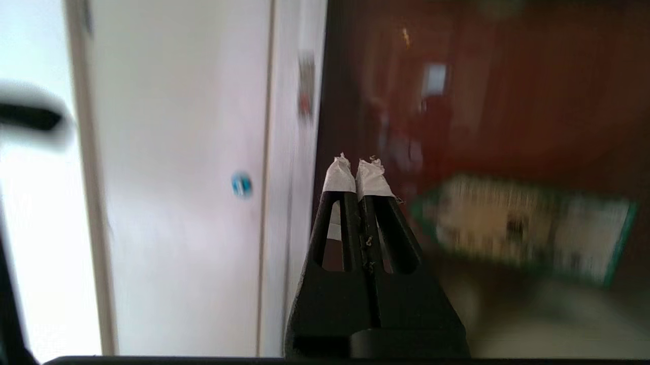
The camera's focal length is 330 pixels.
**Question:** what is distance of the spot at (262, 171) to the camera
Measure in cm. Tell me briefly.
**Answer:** The spot at (262, 171) sits about 79.9 centimeters away.

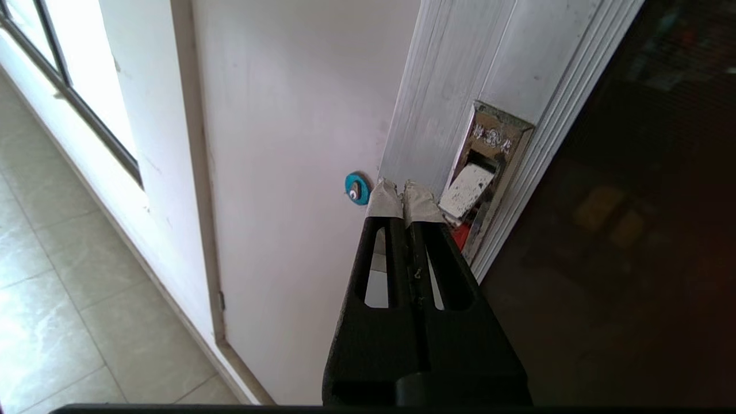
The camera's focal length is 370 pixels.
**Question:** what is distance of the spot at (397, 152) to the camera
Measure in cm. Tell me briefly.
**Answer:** The spot at (397, 152) sits about 21.6 centimeters away.

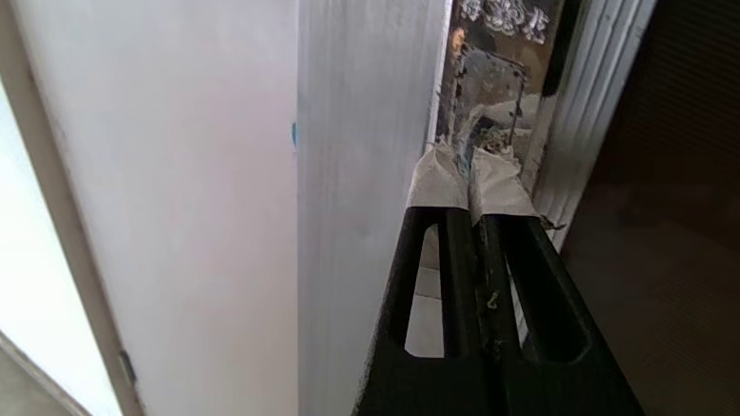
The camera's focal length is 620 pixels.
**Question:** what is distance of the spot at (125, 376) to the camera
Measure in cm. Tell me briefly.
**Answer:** The spot at (125, 376) sits about 120.5 centimeters away.

